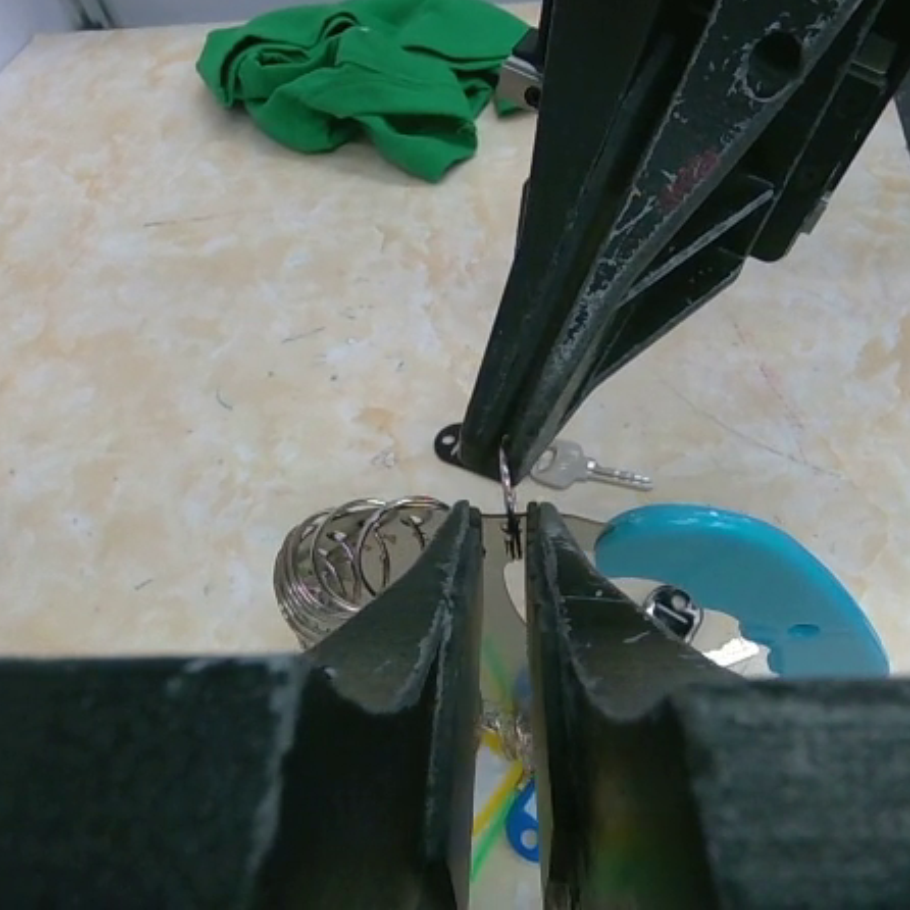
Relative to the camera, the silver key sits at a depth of 36 centimeters.
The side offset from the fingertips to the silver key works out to 3 centimeters right.
